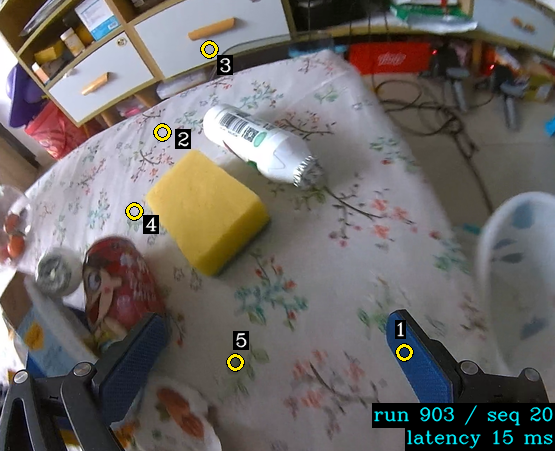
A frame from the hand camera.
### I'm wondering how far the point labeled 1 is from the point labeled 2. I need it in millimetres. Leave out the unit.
280

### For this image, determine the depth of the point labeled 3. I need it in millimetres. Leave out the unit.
507

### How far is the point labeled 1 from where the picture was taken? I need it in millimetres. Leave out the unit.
80

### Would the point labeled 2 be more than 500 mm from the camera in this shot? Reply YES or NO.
NO

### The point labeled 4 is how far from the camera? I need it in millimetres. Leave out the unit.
193

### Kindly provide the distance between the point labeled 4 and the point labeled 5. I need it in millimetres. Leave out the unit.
154

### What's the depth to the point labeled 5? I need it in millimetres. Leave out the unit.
122

